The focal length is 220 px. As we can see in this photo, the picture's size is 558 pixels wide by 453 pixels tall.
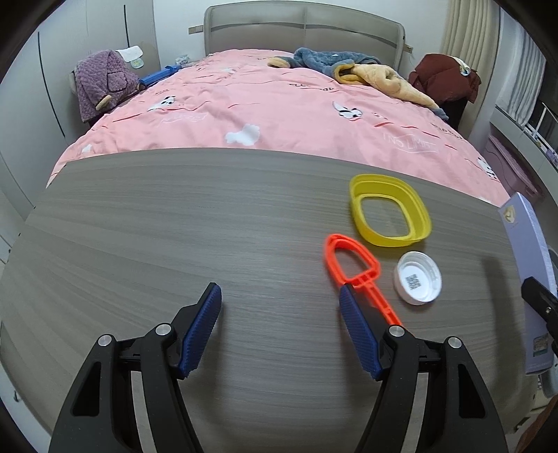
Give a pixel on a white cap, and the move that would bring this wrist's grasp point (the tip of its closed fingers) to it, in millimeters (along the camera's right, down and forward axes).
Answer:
[417, 277], offset (105, -5, 7)

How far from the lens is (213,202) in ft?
0.569

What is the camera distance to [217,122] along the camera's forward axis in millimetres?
401

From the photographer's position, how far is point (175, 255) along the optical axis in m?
0.144

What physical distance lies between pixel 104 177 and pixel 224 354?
0.845 feet

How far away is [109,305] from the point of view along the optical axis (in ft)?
0.383

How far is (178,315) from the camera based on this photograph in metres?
0.084

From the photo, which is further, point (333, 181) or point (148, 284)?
point (333, 181)

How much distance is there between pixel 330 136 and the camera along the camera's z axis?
35.3cm

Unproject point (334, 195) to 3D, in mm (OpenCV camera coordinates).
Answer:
(48, -38, 182)

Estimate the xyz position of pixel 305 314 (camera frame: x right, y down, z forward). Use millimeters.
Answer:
(15, 47, 125)

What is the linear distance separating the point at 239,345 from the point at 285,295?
0.042 metres

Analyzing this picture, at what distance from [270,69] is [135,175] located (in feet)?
2.986

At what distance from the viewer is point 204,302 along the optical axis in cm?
9.7

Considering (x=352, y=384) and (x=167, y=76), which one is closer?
(x=352, y=384)

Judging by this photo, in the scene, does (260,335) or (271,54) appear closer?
(260,335)

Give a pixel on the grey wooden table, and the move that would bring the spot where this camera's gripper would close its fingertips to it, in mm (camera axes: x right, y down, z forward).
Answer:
(174, 244), offset (-80, -30, 19)

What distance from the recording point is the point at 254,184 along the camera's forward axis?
18.6cm

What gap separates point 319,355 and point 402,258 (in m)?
0.089

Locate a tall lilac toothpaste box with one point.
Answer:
(526,264)

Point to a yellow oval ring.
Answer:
(391,216)
